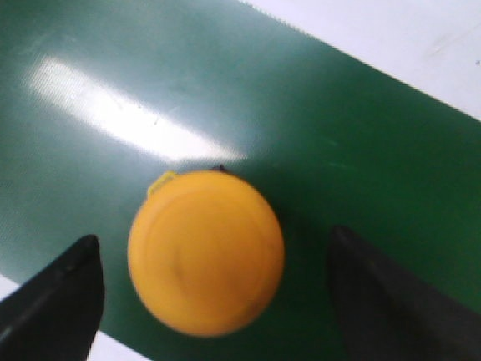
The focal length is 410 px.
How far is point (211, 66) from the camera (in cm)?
17.7
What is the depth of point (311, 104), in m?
0.175
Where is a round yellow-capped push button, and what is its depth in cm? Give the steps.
Pixel: (206, 251)
Endpoints: (206, 170), (206, 337)
Apparent size = 337 − 170 = 167 px
Actual size ≈ 4.4 cm
Distance = focal length × actual size / apparent size = 410 × 4.4 / 167 = 10.8 cm
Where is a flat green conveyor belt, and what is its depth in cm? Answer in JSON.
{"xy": [339, 143], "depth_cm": 17.3}
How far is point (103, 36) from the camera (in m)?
0.179
